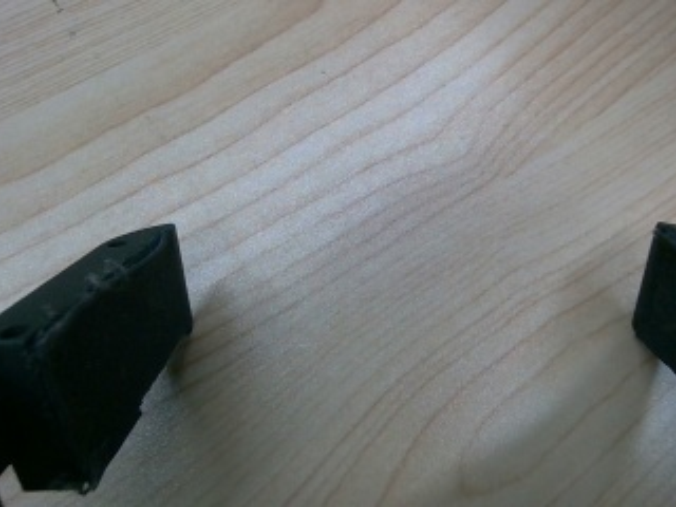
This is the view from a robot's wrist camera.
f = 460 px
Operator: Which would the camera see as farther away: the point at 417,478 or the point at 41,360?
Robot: the point at 417,478
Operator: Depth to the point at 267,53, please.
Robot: 0.123 m
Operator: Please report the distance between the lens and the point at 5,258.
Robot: 0.105 m
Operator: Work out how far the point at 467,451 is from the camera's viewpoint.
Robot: 0.083 m
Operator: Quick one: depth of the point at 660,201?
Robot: 0.099 m
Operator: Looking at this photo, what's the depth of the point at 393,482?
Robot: 0.082 m
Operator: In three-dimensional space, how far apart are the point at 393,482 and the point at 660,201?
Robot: 0.085 m
